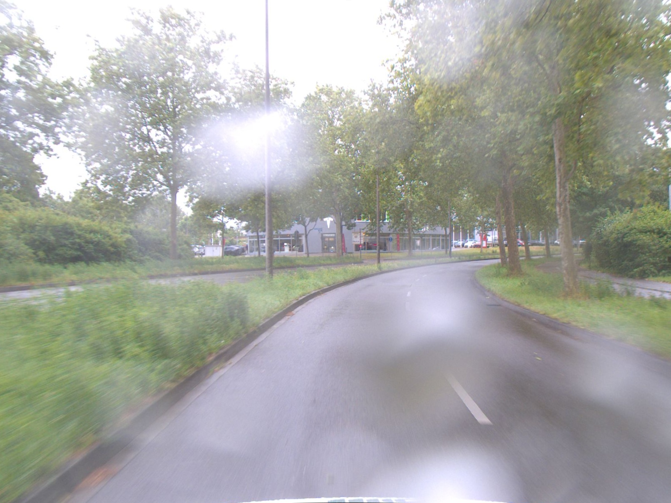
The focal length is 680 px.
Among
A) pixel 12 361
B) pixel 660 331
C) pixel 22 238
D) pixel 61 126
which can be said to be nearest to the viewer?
pixel 12 361

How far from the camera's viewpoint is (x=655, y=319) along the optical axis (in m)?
13.6

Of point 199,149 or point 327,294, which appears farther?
point 199,149

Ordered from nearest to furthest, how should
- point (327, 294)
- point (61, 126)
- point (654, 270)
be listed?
point (327, 294)
point (61, 126)
point (654, 270)

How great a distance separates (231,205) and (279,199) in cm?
833

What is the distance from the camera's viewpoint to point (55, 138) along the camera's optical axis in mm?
25306

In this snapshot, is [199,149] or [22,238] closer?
[22,238]

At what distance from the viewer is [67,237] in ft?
143

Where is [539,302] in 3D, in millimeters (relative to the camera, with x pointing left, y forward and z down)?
(-5615, 18513, 1321)

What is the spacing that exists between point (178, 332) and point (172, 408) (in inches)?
81.9

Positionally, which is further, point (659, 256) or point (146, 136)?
point (146, 136)

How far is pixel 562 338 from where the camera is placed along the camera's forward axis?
12771mm

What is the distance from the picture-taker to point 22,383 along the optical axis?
5469mm

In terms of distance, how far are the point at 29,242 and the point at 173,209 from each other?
29.7ft

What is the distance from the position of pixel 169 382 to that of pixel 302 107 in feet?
154

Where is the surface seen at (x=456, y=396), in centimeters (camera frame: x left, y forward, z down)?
(-131, 733, 150)

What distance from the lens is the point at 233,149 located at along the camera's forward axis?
134 feet

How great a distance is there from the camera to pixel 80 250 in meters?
44.2

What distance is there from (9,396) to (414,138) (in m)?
31.7

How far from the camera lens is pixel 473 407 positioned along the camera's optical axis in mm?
6867

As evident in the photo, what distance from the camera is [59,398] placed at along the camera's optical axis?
4768 mm

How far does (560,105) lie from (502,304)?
20.6ft

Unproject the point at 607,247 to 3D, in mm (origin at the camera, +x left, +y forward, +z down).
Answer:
(-18145, 44926, -260)
